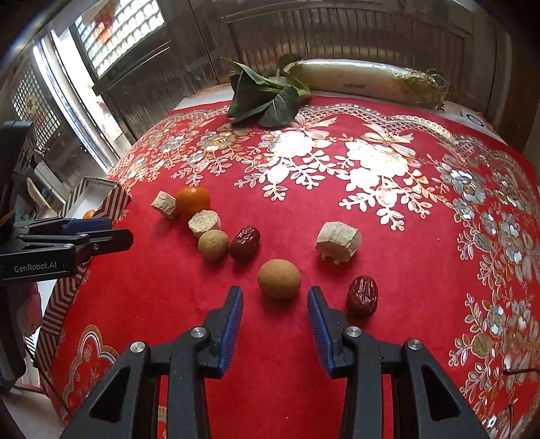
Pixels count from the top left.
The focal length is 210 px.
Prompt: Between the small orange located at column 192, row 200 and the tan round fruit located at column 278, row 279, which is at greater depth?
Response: small orange

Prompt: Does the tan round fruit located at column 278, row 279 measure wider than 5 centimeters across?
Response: no

